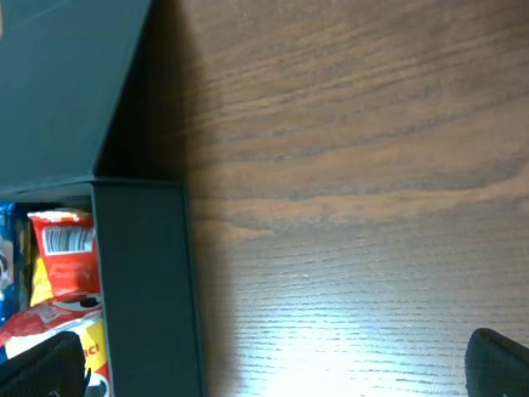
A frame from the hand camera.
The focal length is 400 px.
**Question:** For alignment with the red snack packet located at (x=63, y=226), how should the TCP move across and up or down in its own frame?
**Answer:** Left by 14.9cm, then down by 5.2cm.

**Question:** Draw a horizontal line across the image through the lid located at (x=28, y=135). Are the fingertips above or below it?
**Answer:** Below.

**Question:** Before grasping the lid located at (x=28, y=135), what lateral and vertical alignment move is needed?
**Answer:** Left by 16.6cm, then up by 1.1cm.

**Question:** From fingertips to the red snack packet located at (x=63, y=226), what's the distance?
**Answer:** Approximately 24.0cm.

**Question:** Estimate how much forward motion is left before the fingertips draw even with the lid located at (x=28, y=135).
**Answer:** Approximately 19.3cm.

